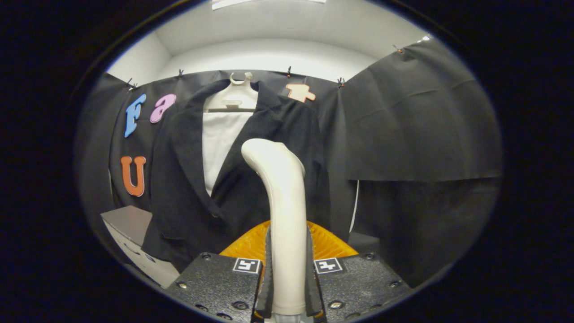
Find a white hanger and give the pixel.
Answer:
(235, 96)

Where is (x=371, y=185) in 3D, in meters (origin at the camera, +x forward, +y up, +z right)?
(0.656, -0.129, 0.412)

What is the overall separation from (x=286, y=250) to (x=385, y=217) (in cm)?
67.6

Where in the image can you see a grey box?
(128,222)

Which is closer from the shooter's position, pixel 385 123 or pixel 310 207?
pixel 310 207

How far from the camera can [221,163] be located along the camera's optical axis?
9.50 inches

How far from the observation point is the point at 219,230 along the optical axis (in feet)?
0.673

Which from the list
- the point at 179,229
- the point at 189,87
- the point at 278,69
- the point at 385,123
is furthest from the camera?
the point at 278,69

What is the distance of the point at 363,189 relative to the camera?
70.8 cm

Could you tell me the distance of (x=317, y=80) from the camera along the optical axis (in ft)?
2.663

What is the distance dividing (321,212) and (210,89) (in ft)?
1.369

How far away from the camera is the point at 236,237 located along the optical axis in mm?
212

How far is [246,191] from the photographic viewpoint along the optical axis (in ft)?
0.778

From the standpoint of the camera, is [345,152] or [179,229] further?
[345,152]

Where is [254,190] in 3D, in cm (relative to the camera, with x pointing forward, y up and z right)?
(24.1, -5.5, -6.4)

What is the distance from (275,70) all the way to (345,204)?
105.5cm

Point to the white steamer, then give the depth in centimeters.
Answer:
(282, 210), 11.1 centimeters

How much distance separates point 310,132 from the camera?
29.2cm

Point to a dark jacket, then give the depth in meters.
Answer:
(251, 179), 0.244 meters

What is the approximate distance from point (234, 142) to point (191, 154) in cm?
8.5

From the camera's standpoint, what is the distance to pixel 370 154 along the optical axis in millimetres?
598
